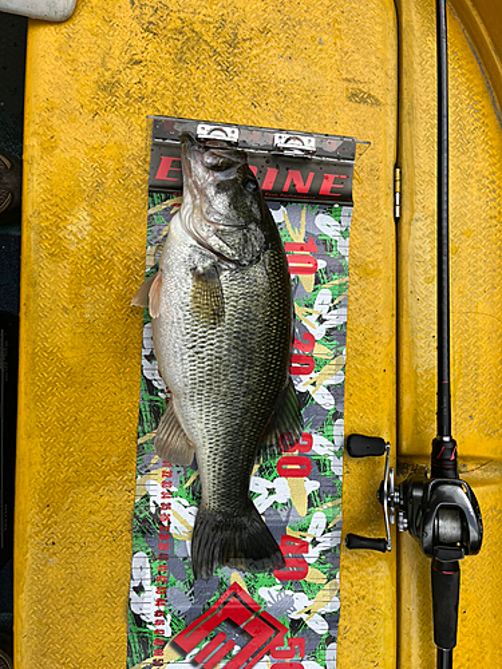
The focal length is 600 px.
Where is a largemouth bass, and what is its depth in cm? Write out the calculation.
Position in the image: (225, 351)
Edge pixels: (217, 142), (237, 567)
Size in the image = sqrt((237 - 217)^2 + (567 - 142)^2) = 425 px
Real size: about 39.4 cm
Distance from the camera = focal length * real size / size in the image = 600 * 39.4 / 425 = 55.6 cm
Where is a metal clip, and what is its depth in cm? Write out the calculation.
Position in the image: (295, 145)
Edge pixels: (273, 141), (315, 147)
Size in the image = sqrt((315 - 273)^2 + (147 - 141)^2) = 42 px
Real size: about 4.5 cm
Distance from the camera = focal length * real size / size in the image = 600 * 4.5 / 42 = 64.3 cm
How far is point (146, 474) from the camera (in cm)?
62.0
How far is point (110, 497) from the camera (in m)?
0.614
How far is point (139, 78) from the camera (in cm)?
62.8
